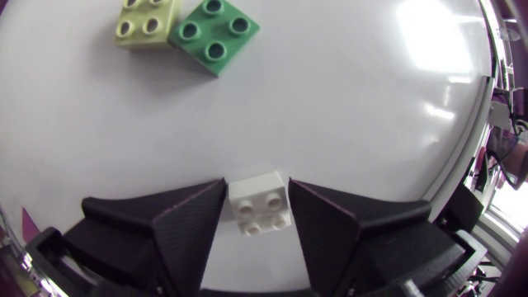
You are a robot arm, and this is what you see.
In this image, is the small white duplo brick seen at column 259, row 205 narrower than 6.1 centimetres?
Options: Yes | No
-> Yes
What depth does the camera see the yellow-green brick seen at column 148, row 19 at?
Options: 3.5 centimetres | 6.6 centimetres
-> 6.6 centimetres
